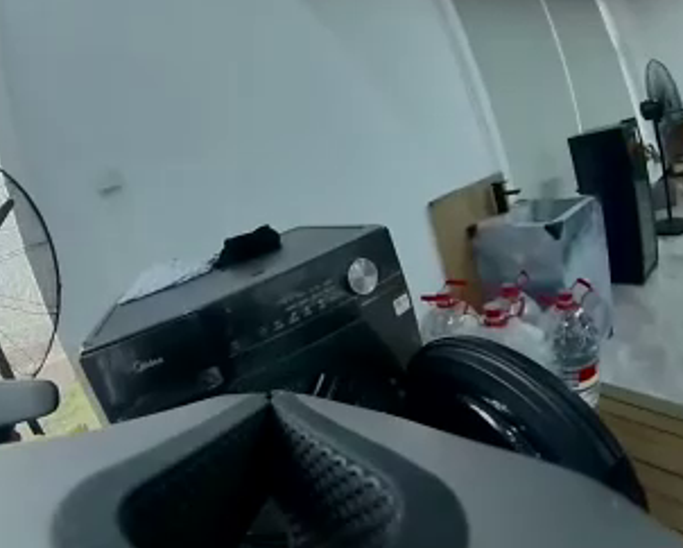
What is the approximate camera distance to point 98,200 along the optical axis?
1023 millimetres

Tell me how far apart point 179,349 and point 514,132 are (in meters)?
2.627

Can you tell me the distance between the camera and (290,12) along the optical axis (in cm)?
127.6

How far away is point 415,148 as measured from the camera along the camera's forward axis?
166.7 cm

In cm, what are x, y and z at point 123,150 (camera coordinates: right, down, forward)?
(-79.8, -44.8, 104.1)

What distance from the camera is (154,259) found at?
1.150 metres

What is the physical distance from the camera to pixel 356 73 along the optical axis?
146.7cm

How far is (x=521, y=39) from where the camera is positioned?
2343 mm

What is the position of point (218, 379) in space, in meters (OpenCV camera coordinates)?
(-0.192, 0.173, 0.519)

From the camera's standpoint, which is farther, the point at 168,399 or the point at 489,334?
the point at 489,334

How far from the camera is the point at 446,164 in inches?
70.10

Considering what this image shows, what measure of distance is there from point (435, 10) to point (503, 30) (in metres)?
0.951

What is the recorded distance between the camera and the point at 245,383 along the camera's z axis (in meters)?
0.541

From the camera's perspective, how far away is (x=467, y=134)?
1.848 meters

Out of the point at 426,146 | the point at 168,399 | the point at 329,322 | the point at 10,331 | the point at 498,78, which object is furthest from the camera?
the point at 498,78

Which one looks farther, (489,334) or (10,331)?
(489,334)

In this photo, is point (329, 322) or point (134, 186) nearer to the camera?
point (329, 322)

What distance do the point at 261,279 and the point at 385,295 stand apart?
24.8cm

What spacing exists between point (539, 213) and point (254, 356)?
186.6 centimetres

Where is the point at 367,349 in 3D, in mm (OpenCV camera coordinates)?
(51, 145, 660)

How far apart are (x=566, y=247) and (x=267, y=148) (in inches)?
53.54

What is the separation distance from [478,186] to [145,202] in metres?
1.684

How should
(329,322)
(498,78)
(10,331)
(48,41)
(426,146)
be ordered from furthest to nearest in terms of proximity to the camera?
(498,78), (426,146), (48,41), (10,331), (329,322)
